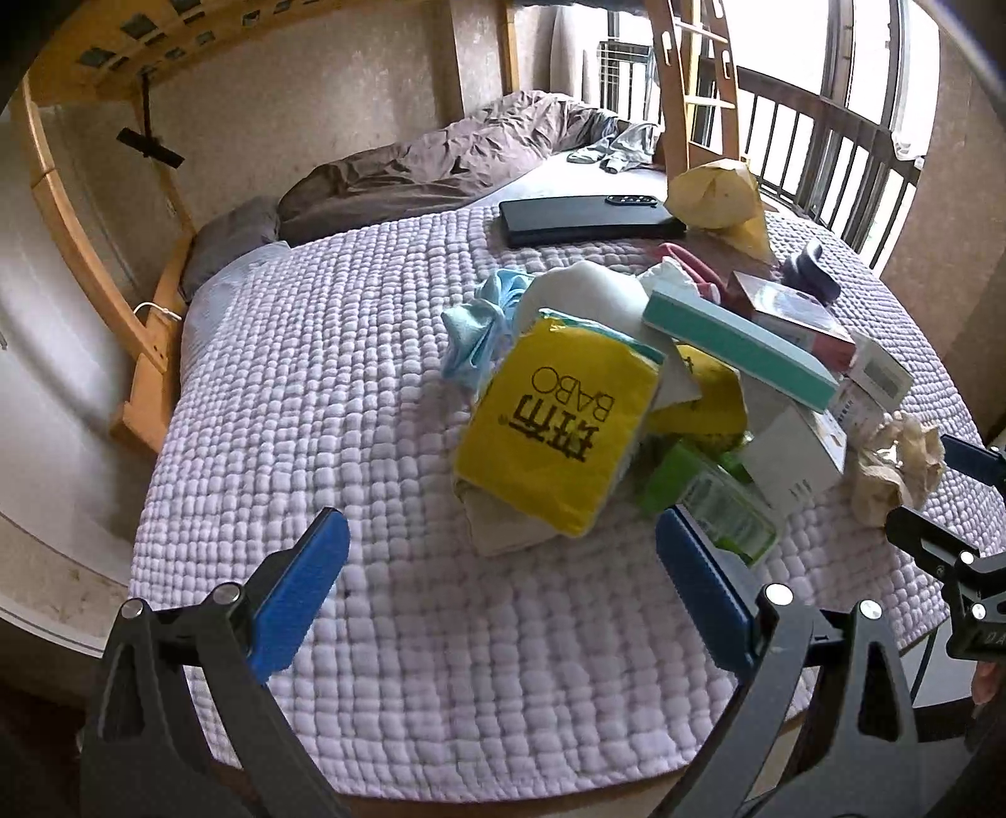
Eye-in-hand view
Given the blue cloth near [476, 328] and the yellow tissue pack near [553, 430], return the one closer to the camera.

yellow tissue pack

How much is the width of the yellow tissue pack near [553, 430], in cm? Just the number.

5.6

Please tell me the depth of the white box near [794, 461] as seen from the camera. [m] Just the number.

0.120

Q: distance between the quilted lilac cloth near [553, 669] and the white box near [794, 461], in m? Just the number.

0.125

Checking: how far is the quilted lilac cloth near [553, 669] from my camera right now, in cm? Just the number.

12.9

